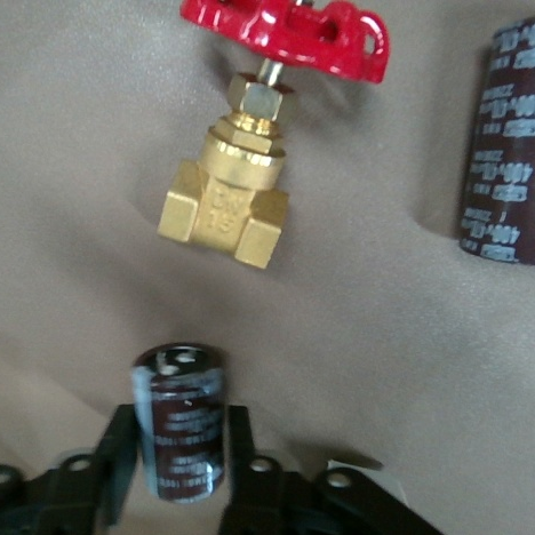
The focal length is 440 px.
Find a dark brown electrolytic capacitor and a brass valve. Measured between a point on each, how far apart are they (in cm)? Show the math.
Dark brown electrolytic capacitor: at (180, 421), depth ≈ 13.9 cm
Brass valve: at (229, 206), depth ≈ 12.4 cm
Difference across the image ≈ 6.6 cm
Depth difference = 13.9 - 12.4 = 1.5 cm
Straight-line distance = sqrt(difference across the image^2 + depth difference^2) = sqrt(6.6^2 + 1.5^2) = 6.8 cm
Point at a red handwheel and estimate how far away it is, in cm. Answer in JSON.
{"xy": [287, 34], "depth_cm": 9.0}
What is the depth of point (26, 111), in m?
0.14
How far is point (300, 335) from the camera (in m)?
0.16
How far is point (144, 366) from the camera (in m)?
0.14
